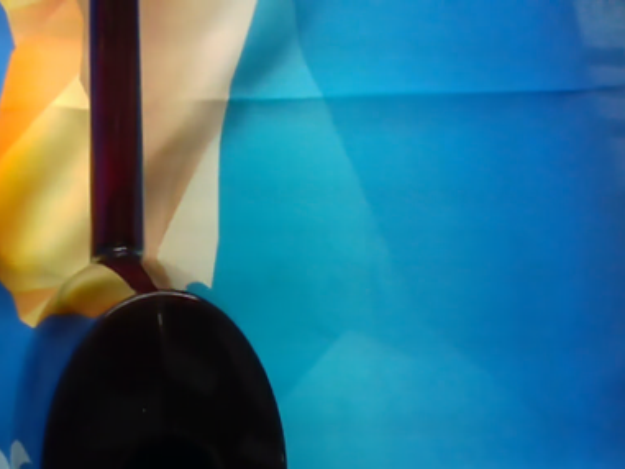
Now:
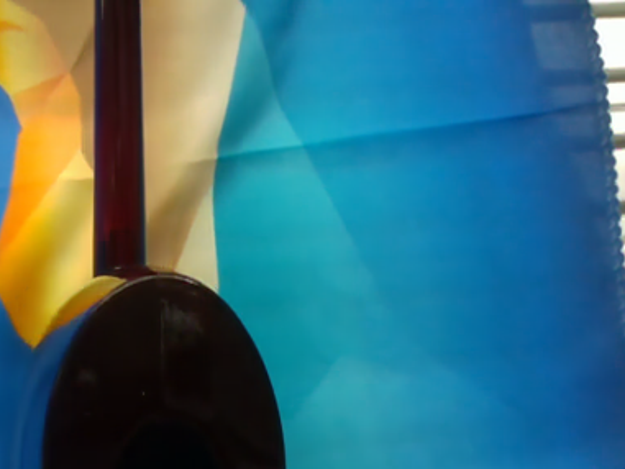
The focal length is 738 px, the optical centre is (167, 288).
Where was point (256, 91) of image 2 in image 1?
[278, 32]
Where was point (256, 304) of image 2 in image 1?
[258, 265]
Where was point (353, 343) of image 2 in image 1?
[360, 318]
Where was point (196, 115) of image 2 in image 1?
[209, 50]
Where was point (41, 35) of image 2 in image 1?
out of view
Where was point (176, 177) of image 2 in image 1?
[181, 116]
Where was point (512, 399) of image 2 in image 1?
[529, 396]
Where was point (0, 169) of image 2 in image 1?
out of view
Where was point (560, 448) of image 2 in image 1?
[577, 455]
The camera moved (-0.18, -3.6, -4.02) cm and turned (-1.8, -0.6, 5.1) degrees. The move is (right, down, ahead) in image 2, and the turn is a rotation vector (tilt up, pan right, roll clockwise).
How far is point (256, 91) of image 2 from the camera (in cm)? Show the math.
Match in image 1: (278, 32)
Lens distortion: small
Without the rotation = (278, 32) rotated by (1.8, 0.6, -5.1) degrees = (263, -4)
Shift in y = -4 − 91 = -95 px
Pixels from centre = -4 − 288 = -292 px
Depth = (focal length × move down − pixels from centre × move ahead) / shift = (738 × (-3.6) − (-292) × (-4.02)) / (-95) = (-2656.8 − 1173.84) / (-95) = -3830.64 / (-95) = 40.3 cm
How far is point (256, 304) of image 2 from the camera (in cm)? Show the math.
Match in image 1: (258, 265)
Lens distortion: small
Without the rotation = (258, 265) rotated by (1.8, 0.6, -5.1) degrees = (263, 233)
Shift in y = 233 − 304 = -71 px
Pixels from centre = 233 − 288 = -55 px
Depth = (focal length × move down − pixels from centre × move ahead) / shift = (738 × (-3.6) − (-55) × (-4.02)) / (-71) = (-2656.8 − 221.1) / (-71) = -2877.9 / (-71) = 40.5 cm
